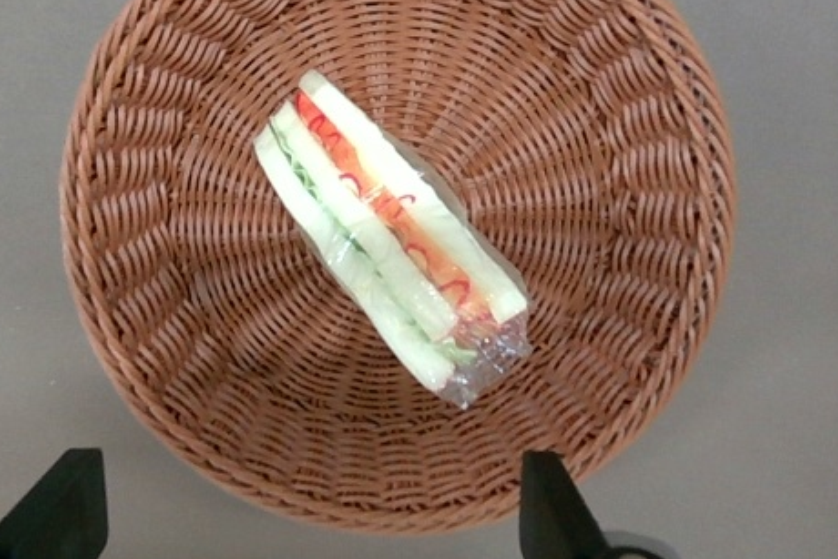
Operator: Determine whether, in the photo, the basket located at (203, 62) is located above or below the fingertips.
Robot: Above
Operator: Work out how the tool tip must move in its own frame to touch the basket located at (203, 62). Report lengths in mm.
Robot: 65 millimeters left, 103 millimeters up and 183 millimeters forward
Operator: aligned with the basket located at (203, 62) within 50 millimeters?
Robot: Nope
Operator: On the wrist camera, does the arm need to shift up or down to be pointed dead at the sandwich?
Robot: Up
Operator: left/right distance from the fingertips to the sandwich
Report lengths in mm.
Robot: 17 millimeters right
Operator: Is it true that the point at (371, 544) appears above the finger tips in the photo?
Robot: Nope
